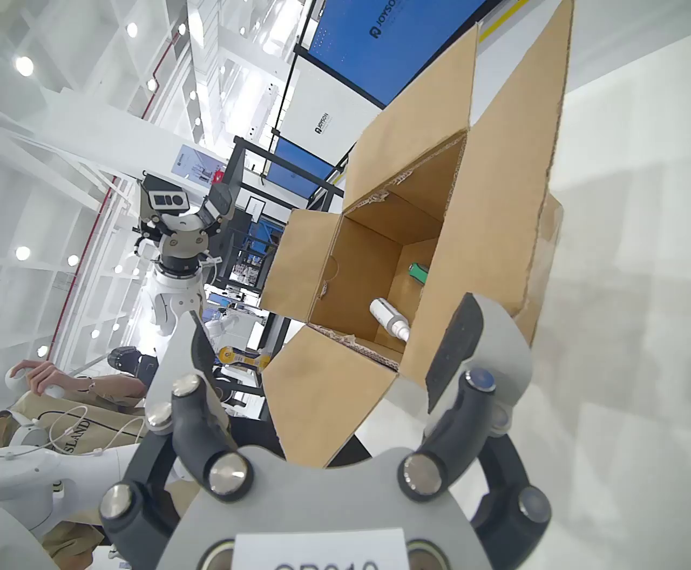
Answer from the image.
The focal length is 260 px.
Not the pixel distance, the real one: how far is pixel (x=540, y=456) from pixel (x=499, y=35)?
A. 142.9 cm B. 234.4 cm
B

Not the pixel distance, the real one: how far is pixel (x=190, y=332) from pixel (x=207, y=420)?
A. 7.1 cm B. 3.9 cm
B

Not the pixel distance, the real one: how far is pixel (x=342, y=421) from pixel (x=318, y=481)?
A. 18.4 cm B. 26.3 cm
A

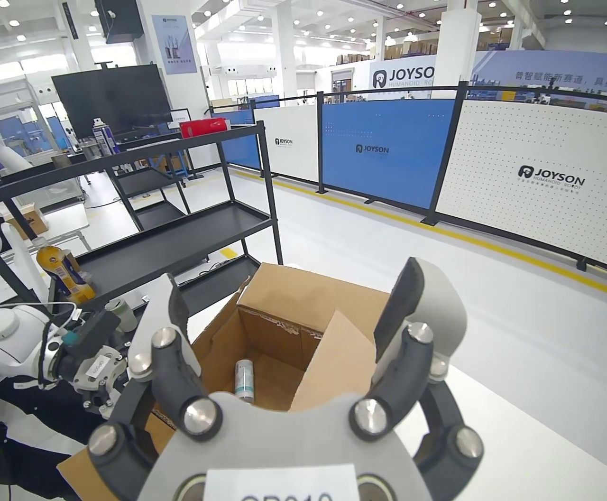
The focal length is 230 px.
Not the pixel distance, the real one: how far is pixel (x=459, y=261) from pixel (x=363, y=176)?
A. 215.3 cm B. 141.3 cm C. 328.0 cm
B

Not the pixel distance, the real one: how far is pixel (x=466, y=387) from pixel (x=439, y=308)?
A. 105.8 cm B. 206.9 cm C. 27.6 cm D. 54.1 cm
D

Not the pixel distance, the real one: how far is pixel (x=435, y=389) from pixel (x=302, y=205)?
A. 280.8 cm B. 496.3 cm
A

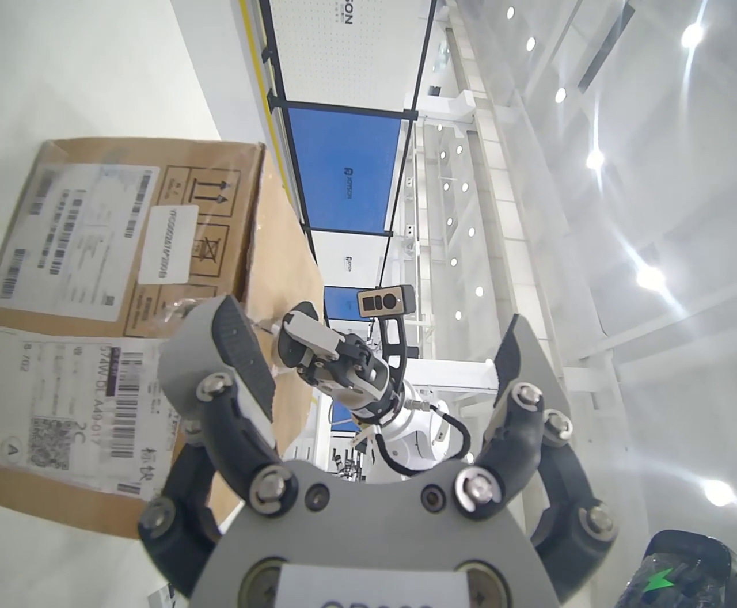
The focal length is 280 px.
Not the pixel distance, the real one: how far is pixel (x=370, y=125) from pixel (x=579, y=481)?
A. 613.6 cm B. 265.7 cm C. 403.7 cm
B

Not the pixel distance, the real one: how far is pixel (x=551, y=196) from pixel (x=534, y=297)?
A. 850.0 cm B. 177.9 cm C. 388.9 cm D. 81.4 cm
B

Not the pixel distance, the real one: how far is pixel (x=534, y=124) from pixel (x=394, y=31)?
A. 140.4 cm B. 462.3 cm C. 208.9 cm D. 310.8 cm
B

